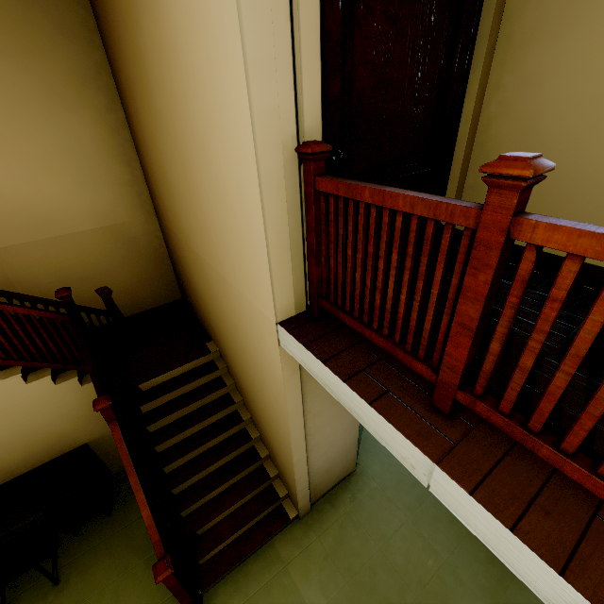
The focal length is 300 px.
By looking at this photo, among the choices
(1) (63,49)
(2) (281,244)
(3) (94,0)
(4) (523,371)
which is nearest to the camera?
(4) (523,371)

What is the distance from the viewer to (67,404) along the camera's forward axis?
352 cm

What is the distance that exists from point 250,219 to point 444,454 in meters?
1.57

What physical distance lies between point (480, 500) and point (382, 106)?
2.22 meters

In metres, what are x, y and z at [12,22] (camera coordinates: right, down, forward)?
(-2.96, -2.86, 3.09)

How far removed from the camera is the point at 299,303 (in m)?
2.15

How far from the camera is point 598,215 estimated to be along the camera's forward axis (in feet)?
6.82

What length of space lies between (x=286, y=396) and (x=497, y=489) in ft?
5.34

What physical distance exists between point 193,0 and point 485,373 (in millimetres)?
2199

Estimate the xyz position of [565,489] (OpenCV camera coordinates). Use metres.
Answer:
(0.98, 0.69, 1.12)

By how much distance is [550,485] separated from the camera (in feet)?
3.72

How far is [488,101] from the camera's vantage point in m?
2.37

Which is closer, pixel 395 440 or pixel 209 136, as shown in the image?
pixel 395 440

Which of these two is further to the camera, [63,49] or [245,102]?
[63,49]

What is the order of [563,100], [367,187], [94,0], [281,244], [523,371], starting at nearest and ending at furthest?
1. [523,371]
2. [367,187]
3. [281,244]
4. [563,100]
5. [94,0]

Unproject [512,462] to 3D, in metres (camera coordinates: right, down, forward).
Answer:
(0.85, 0.65, 1.21)

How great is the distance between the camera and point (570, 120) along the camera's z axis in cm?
203

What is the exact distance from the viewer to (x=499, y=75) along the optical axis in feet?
7.40

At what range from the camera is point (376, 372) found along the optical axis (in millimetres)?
1661

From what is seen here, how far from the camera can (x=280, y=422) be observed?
9.43 feet

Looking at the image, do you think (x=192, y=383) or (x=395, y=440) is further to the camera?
(x=192, y=383)

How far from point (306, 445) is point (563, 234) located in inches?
115

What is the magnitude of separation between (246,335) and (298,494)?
1988 millimetres
